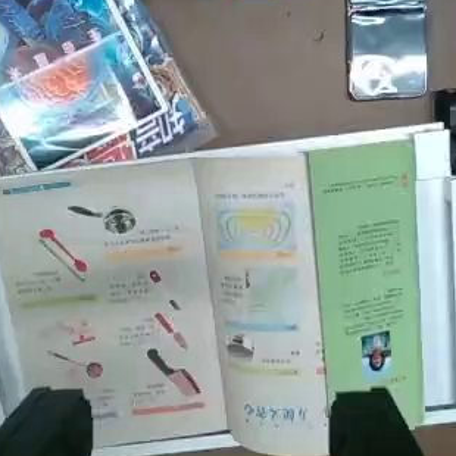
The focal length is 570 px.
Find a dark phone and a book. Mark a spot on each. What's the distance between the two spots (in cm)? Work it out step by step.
Dark phone: at (383, 5), depth ~ 52.9 cm
Book: at (216, 290), depth ~ 45.3 cm
Offset in the image plane ~ 29.8 cm
Depth offset = 52.9 - 45.3 = 7.6 cm
Distance = sqrt(offset in the image plane**2 + depth offset**2) = sqrt(29.8**2 + 7.6**2) = 30.8 cm
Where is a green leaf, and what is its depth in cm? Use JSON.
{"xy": [371, 262], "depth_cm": 43.6}
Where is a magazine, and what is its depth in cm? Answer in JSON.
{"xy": [30, 27], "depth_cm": 51.1}
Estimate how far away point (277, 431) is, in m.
0.452
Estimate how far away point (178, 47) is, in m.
0.542
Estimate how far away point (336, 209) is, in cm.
42.0
